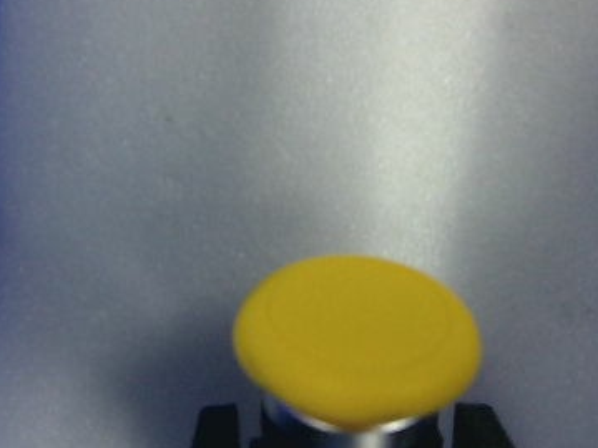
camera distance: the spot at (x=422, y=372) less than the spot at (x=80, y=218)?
yes
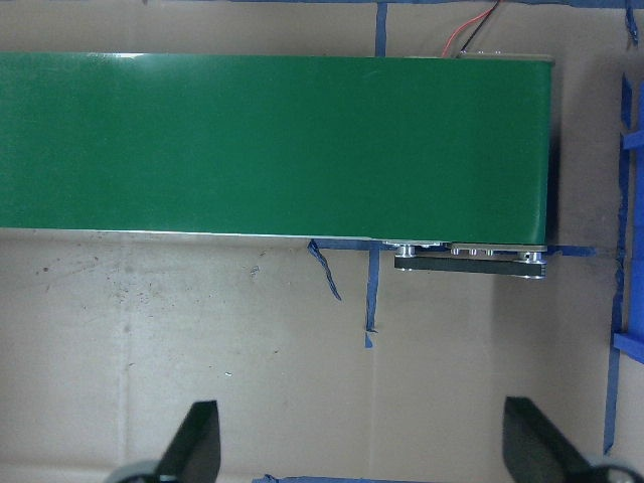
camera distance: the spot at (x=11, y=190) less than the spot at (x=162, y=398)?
yes
